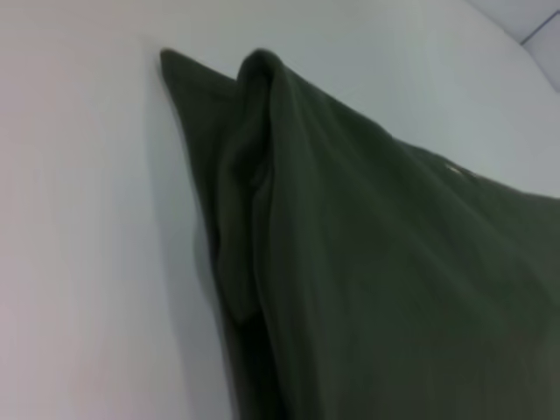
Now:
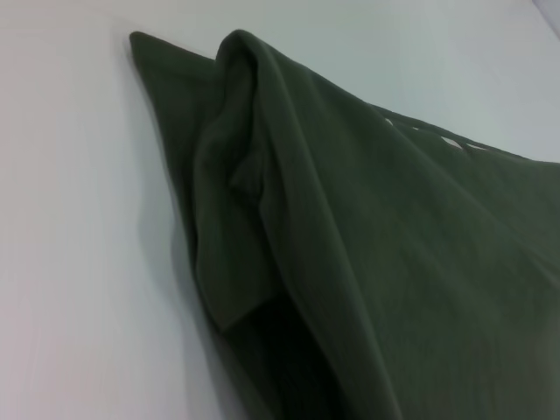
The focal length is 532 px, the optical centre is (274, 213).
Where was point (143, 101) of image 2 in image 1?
[168, 111]
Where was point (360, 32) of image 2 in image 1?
[366, 65]
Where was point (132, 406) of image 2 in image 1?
[157, 389]
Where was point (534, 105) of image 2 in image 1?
[528, 143]
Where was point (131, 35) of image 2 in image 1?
[162, 52]
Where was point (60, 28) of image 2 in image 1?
[95, 40]
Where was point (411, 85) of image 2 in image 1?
[414, 116]
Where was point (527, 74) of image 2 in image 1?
[521, 115]
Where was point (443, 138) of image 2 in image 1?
[446, 165]
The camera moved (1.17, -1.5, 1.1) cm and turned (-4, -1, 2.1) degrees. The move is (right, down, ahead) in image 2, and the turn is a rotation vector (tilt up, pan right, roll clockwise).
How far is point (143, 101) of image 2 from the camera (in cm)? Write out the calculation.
Same point in image 1: (168, 111)
Lens distortion: small
Without the rotation = (168, 111) rotated by (4, 1, -2.1) degrees = (172, 76)
Shift in x = 172 - 143 = 29 px
Pixels from centre = 172 - 274 = -102 px
Depth = (focal length * move right - pixels from centre * move ahead) / shift = (532 * 1.17 - (-102) * 1.1) / 29 = (622.44 - (-112.2)) / 29 = 734.64 / 29 = 25.3 cm
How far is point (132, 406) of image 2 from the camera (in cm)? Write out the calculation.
Same point in image 1: (157, 389)
Lens distortion: small
Without the rotation = (157, 389) rotated by (4, 1, -2.1) degrees = (175, 352)
Shift in y = 352 - 406 = -54 px
Pixels from centre = 352 - 213 = 139 px
Depth = (focal length * move down - pixels from centre * move ahead) / shift = (532 * (-1.5) - 139 * 1.1) / (-54) = (-798 - 152.9) / (-54) = -950.9 / (-54) = 17.6 cm
